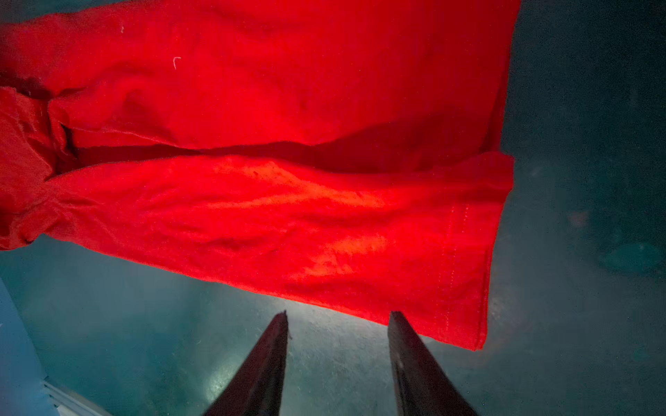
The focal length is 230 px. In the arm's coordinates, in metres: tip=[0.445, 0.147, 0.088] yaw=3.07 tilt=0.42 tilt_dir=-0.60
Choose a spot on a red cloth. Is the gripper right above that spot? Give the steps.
Red cloth: pixel (260, 146)
Where the gripper would land: (368, 254)
Offset right in the image: about -0.079 m
Offset up in the image: about 0.065 m
Image right, in the arm's axes = (cos(yaw), sin(yaw)) = (cos(3.07), sin(3.07)) = (-0.997, 0.072)
Image up, in the arm's axes = (-sin(yaw), cos(yaw)) = (-0.072, -0.997)
Move = offset right * image right + offset up * image up = -0.079 * (-0.997, 0.072) + 0.065 * (-0.072, -0.997) = (0.074, -0.070) m
New position = tip + move = (0.445, 0.147) + (0.074, -0.070) = (0.519, 0.077) m
Length of the move = sqrt(0.074^2 + (-0.070)^2) = 0.102 m
Lined up (within 0.02 m)? 0.102 >= 0.02, so no
